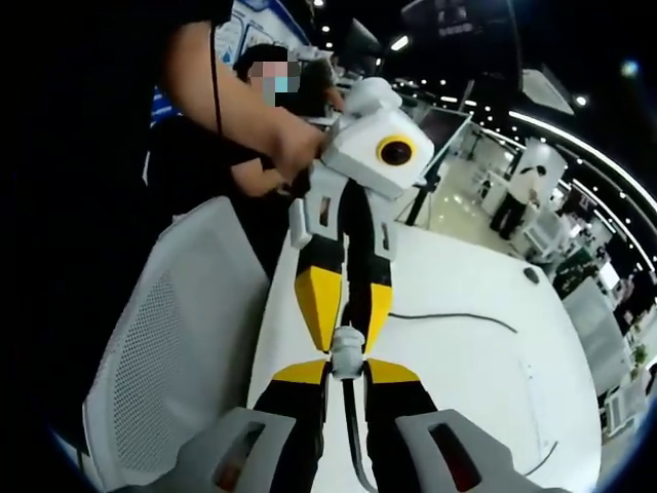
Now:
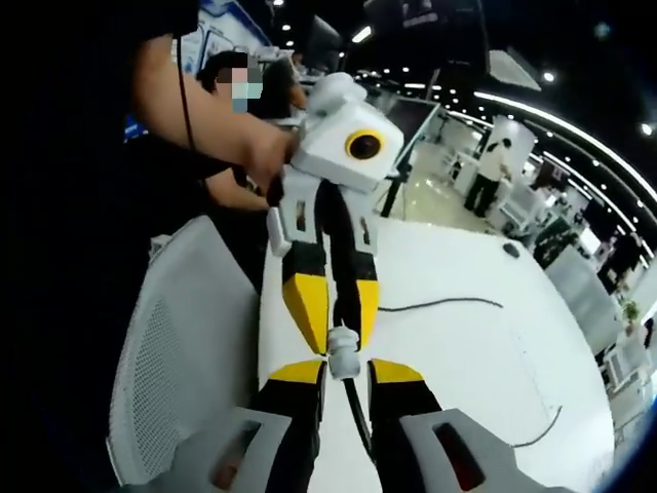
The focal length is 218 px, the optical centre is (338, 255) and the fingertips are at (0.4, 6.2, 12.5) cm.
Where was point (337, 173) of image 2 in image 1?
[365, 175]
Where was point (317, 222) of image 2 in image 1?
[340, 220]
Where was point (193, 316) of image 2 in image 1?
[198, 294]
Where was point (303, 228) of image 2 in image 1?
[325, 223]
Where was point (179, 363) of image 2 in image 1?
[176, 338]
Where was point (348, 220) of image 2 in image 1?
[370, 223]
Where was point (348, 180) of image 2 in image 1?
[375, 183]
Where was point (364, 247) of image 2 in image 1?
[383, 251]
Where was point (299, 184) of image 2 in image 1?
[326, 180]
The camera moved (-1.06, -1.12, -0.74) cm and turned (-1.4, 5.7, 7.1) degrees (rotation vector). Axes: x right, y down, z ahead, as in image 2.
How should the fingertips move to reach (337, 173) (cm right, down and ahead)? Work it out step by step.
Match in image 1: (365, 175)
Lens distortion: too large to triangulate
Estimated depth ≈ 15.3 cm
Right of the camera ≈ -0.1 cm
Down from the camera ≈ -6.1 cm
From the fingertips = (right, down, depth) - fingertips = (-0.1, -6.1, 15.3) - (0.4, 6.2, 12.5) = (-0.5, -12.3, 2.8) cm
Between the fingers? no
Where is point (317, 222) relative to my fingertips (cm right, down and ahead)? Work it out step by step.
Match in image 1: (340, 220)
Lens distortion: small
Without the rotation = (340, 220) rotated by (1.4, -5.7, -7.1) degrees = (314, 216)
Disparity in y = 216 - 222 = -6 px, too small to triangulate
Estimated depth ≈ 14.9 cm
Right of the camera = (x - centre x) * depth / focal length = (317 - 338) * 14.9 / 218 = -1.4 cm
Down from the camera = (y - centre y) * depth / focal length = (222 - 255) * 14.9 / 218 = -2.3 cm
From the fingertips = (right, down, depth) - fingertips = (-1.4, -2.3, 14.9) - (0.4, 6.2, 12.5) = (-1.8, -8.5, 2.4) cm
Between the fingers? no
